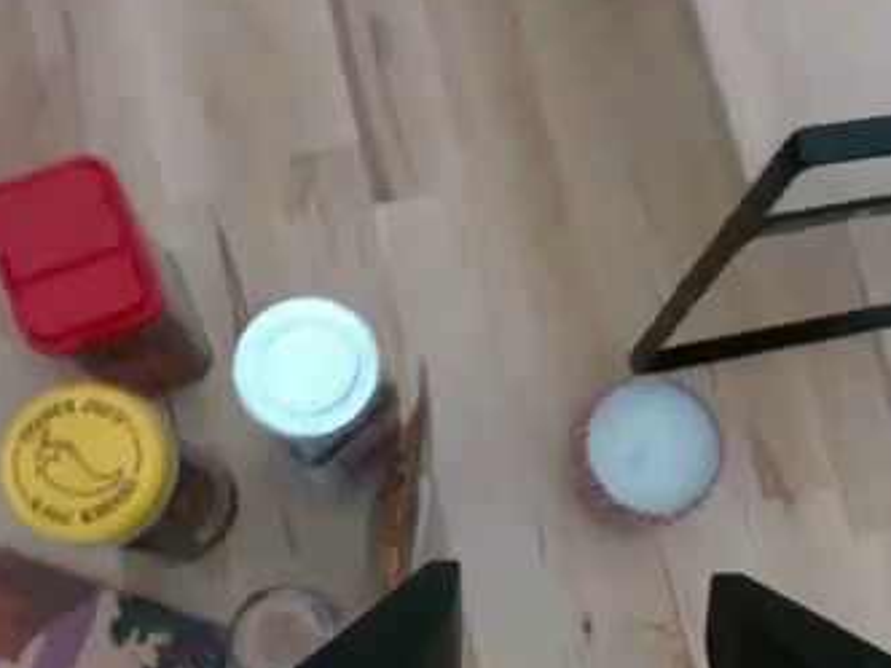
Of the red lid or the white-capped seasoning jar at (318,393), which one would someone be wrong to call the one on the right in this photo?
the red lid

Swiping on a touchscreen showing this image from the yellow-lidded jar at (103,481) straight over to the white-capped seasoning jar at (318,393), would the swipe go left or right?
right

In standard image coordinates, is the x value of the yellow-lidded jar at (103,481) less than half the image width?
yes

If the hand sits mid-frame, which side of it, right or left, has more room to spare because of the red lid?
right

